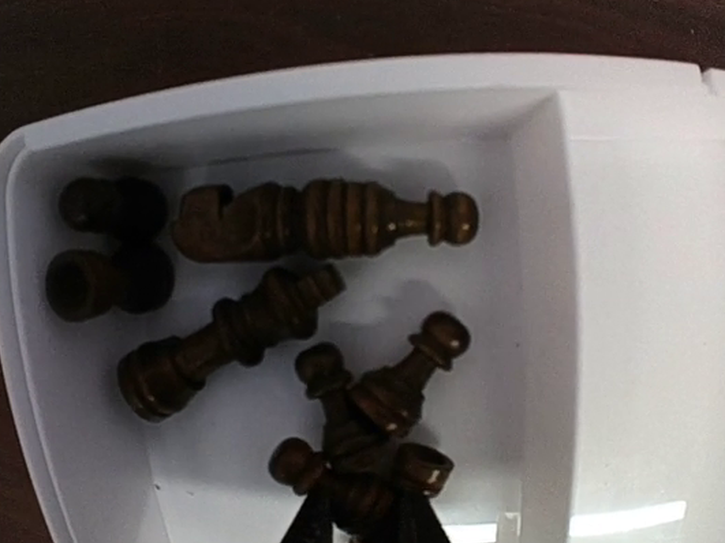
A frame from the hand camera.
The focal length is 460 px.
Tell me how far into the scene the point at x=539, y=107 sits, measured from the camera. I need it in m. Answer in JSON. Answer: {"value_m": 0.075}
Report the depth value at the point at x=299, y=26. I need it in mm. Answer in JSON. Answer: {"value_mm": 104}
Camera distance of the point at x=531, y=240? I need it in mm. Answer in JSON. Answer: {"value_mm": 94}
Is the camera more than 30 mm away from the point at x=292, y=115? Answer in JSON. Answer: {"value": true}
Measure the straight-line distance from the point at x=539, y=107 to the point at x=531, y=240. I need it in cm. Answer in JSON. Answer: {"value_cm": 3.0}
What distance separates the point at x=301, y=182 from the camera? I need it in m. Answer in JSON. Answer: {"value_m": 0.102}
